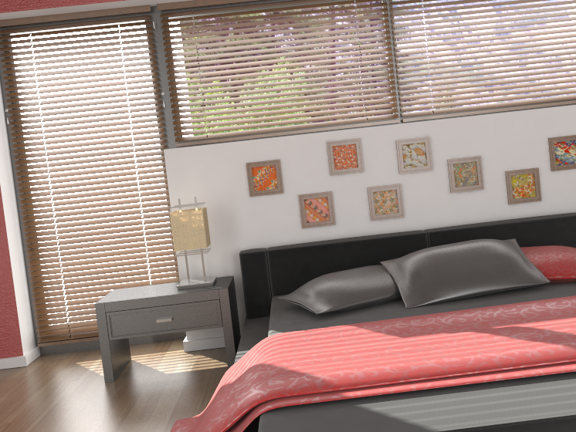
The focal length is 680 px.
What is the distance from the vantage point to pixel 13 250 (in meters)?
4.22

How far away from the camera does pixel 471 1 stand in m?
4.22

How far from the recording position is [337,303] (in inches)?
127

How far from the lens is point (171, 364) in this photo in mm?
3864

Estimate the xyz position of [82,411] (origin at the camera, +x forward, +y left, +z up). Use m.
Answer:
(3.26, 0.96, -0.91)

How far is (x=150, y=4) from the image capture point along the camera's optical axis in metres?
4.19

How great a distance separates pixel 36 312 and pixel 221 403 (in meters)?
2.42

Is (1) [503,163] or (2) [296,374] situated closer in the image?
(2) [296,374]

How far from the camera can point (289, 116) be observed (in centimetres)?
427

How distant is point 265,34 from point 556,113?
6.00 ft

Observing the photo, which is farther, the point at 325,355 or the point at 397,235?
the point at 397,235

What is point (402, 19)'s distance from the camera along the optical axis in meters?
4.23

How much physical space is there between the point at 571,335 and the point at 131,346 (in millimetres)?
2864

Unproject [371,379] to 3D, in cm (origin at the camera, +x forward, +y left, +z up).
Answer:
(215, -26, -51)

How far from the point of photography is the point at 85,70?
4.24 meters

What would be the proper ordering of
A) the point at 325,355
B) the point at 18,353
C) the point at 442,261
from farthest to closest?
1. the point at 18,353
2. the point at 442,261
3. the point at 325,355

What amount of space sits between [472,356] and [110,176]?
9.10 ft

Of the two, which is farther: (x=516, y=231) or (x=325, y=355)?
(x=516, y=231)

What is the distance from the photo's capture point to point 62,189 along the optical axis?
4.37 metres

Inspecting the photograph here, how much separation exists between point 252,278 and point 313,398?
1.82m

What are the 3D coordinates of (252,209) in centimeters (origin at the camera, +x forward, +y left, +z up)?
(405, 21, 4)

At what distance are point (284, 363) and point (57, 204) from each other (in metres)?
2.46

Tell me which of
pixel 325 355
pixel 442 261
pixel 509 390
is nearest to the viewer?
pixel 509 390
